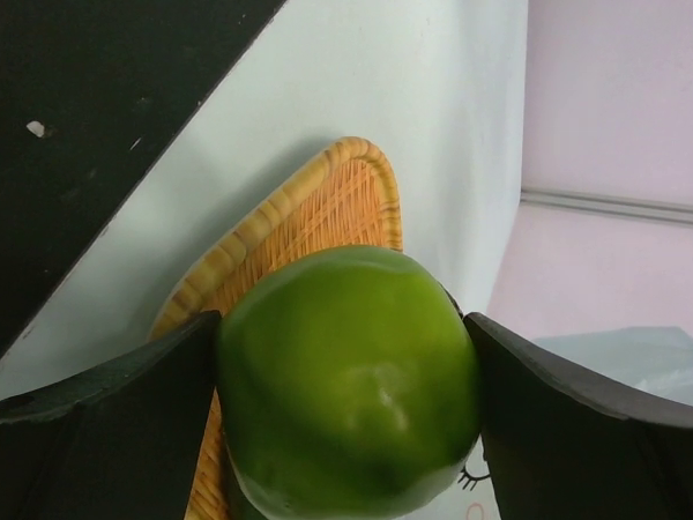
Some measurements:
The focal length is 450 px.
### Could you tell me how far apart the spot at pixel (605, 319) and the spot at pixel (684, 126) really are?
335 mm

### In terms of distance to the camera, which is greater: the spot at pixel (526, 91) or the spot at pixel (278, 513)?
The spot at pixel (526, 91)

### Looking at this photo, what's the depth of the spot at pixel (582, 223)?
907 mm

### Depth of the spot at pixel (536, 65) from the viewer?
728 mm

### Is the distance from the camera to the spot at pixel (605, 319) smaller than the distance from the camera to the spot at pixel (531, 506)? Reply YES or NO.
NO

